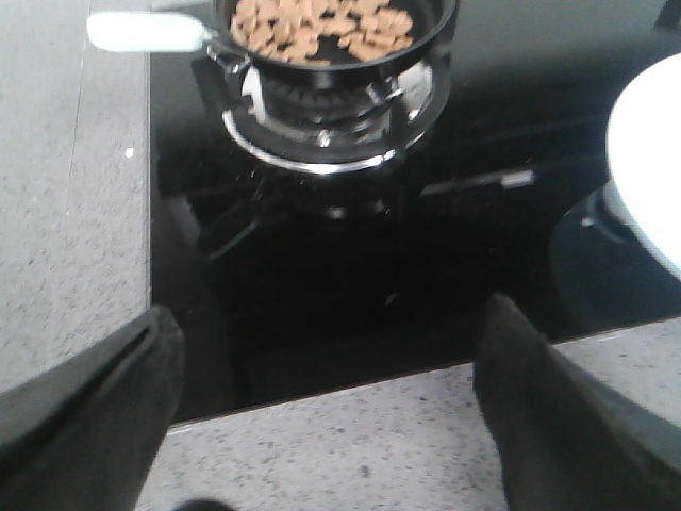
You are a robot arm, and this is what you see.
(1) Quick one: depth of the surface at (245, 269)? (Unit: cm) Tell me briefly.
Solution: About 33.9 cm from the camera.
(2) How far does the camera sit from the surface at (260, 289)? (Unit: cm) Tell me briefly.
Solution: Around 33.0 cm.
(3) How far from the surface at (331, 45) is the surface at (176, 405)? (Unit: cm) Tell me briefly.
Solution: 30.6 cm
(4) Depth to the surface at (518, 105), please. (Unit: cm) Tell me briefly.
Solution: 41.0 cm.
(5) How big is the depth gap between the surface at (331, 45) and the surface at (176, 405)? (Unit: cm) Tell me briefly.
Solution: About 25.8 cm.
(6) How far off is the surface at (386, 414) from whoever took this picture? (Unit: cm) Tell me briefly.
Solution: The camera is 28.4 cm from the surface at (386, 414).
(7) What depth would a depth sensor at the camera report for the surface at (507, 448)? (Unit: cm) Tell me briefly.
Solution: Maybe 9.6 cm.
